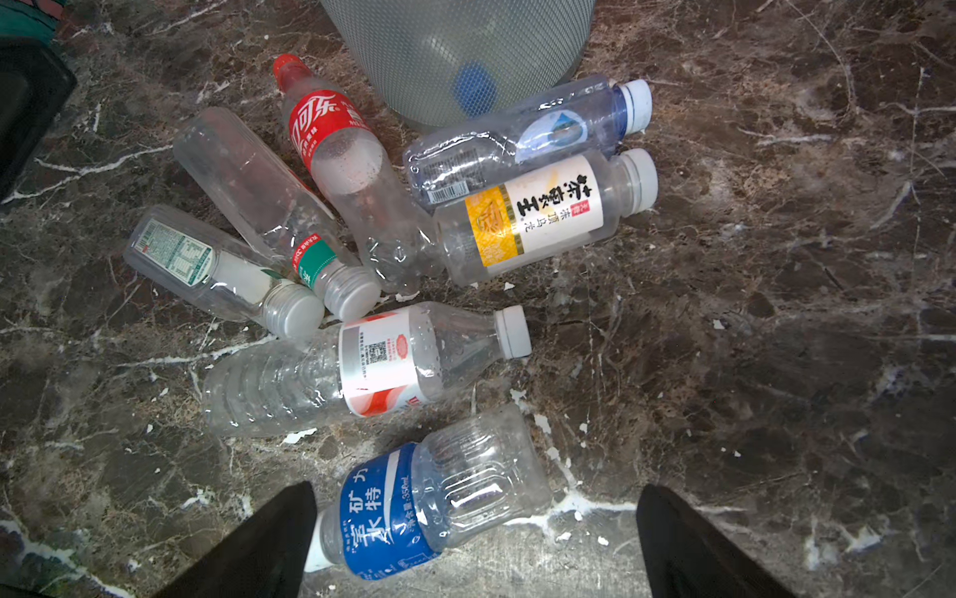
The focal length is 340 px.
The green-and-white label at pixel <207, 265> doesn't move. Which way, right or left, does the blue-labelled bottle at pixel <414, 507> need to travel in the image to reach it?
left
On the screen, to get to the blue-labelled bottle at pixel <414, 507>, which vertical direction does the green-and-white label at pixel <207, 265> need to take?
down
